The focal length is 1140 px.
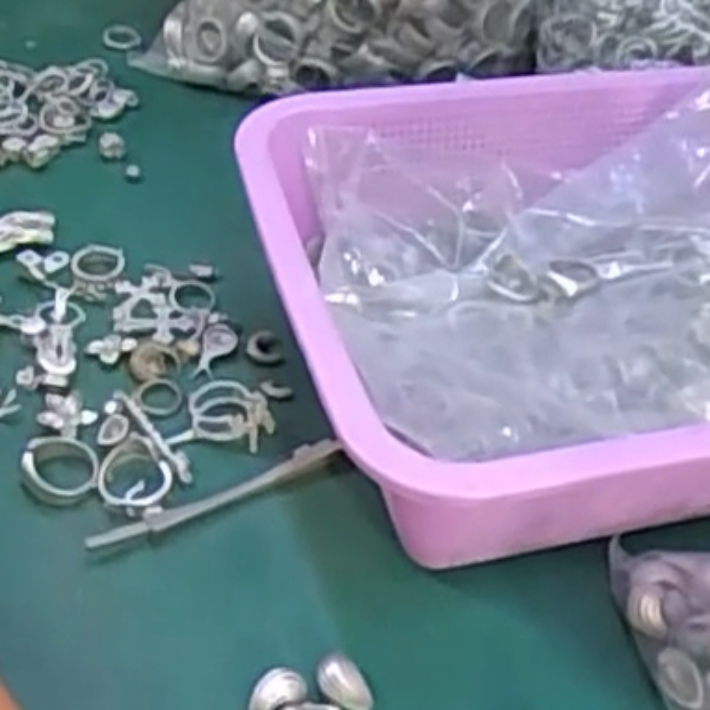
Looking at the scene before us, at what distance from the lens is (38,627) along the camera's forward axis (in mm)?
373

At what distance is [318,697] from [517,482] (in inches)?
3.71

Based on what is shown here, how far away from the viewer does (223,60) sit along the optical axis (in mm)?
615

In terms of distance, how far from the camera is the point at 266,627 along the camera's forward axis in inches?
14.97

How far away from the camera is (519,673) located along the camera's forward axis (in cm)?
37.6

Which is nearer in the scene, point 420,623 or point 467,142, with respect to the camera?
point 420,623

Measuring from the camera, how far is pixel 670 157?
49.9cm

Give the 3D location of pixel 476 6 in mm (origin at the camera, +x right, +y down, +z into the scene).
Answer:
(63, -181, 578)

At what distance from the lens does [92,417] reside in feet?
1.427

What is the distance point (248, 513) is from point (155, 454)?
0.137 feet

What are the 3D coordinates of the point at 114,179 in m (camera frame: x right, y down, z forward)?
(-0.118, -0.086, 0.555)

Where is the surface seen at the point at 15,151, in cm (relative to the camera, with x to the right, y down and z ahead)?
(-16.7, -10.0, 55.7)

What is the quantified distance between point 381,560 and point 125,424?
4.29 inches

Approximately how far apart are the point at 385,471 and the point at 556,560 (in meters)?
0.107

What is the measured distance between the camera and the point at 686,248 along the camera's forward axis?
1.539ft

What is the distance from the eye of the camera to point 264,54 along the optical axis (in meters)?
0.600

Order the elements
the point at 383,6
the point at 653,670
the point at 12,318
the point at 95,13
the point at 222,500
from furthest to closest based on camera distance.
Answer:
the point at 95,13 > the point at 383,6 > the point at 12,318 > the point at 222,500 > the point at 653,670

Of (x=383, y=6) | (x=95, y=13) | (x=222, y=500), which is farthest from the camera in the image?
(x=95, y=13)

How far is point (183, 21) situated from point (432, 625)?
0.382m

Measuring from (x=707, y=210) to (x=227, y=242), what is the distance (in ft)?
0.692

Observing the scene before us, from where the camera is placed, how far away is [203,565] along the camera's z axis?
1.302ft

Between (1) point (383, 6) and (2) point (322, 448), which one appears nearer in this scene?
(2) point (322, 448)

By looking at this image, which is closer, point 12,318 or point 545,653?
point 545,653
